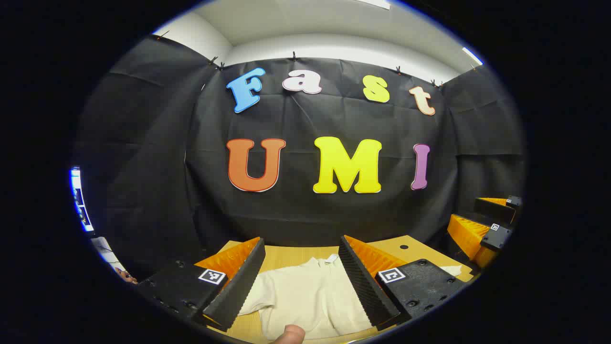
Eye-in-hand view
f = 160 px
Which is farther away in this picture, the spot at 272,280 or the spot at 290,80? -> The spot at 290,80
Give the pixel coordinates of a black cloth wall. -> 305,200
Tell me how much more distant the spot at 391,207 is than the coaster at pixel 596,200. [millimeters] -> No coaster visible
